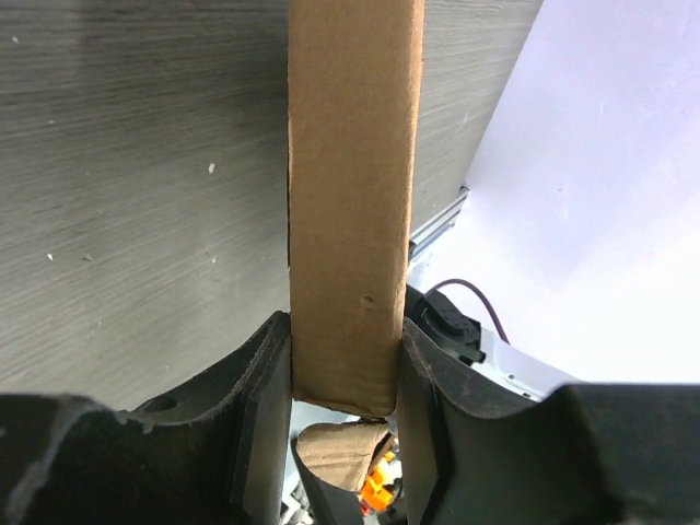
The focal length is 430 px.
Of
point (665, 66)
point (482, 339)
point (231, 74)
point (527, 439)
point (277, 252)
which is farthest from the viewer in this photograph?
point (665, 66)

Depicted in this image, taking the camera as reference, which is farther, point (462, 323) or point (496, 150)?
point (496, 150)

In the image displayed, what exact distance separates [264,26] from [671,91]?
0.564 metres

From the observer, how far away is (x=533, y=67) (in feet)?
1.953

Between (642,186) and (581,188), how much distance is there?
3.01 inches

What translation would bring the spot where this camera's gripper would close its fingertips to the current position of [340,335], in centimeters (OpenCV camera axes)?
(0.0, 0.1, -2.9)

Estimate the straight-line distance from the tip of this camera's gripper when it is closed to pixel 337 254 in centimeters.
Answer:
4.2

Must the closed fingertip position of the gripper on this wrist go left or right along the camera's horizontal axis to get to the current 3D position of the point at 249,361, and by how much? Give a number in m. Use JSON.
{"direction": "left", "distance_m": 0.019}

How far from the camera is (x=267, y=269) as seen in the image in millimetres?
313

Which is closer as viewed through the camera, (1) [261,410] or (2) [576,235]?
(1) [261,410]

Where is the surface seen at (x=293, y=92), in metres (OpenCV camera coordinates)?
(-0.014, -0.042, 0.103)

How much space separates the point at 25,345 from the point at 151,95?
0.380 feet

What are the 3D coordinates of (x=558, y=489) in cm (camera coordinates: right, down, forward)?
(1.8, 1.9, 3.6)

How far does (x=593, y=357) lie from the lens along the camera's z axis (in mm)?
749

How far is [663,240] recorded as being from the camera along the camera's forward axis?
0.606 m

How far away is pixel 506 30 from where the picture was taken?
0.475m

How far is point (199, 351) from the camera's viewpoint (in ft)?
0.966

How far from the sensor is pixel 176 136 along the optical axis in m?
0.185

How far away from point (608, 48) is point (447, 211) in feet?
0.979

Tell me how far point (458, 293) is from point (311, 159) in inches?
30.08

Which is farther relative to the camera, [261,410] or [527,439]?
[261,410]

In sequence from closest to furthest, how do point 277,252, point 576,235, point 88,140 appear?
point 88,140, point 277,252, point 576,235

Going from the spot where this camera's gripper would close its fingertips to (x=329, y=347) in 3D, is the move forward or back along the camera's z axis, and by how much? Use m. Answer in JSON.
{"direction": "back", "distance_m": 0.028}

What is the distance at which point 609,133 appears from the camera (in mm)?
584

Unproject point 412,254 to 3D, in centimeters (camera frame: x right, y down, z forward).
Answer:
(9.1, -1.6, 63.6)

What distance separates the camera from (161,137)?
17.9 cm

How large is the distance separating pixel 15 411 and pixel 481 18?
0.463m
